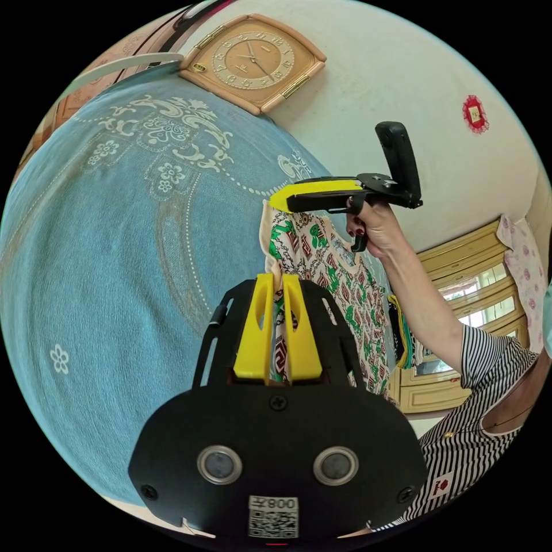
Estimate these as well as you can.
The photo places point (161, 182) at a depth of 15.1 centimeters.
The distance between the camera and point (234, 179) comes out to 24.5 centimeters.
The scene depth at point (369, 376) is 38.8 centimeters.
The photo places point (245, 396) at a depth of 4.8 centimeters.
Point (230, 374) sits 6.1 centimeters from the camera.
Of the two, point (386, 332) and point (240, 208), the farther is point (386, 332).
